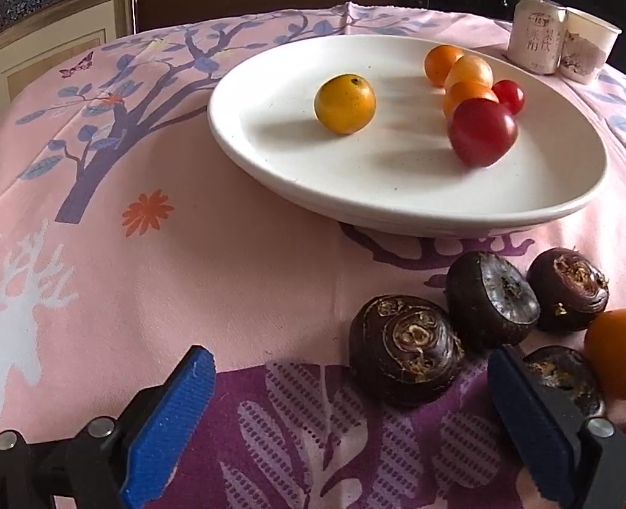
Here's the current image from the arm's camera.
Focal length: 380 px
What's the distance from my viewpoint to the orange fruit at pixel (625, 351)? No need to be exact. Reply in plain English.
I'd say 0.10 m.
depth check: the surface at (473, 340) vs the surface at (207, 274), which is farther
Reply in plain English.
The surface at (207, 274) lies farther out.
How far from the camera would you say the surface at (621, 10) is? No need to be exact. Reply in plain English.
Looks like 0.79 m.
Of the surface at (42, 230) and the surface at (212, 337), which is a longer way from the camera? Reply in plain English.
That would be the surface at (42, 230).
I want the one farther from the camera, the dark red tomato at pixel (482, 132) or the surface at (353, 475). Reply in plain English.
Farther: the dark red tomato at pixel (482, 132)
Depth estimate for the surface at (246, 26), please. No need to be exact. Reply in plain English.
About 0.42 m from the camera.
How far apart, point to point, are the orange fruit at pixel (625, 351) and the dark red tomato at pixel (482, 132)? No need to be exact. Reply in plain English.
Around 0.13 m, point to point.
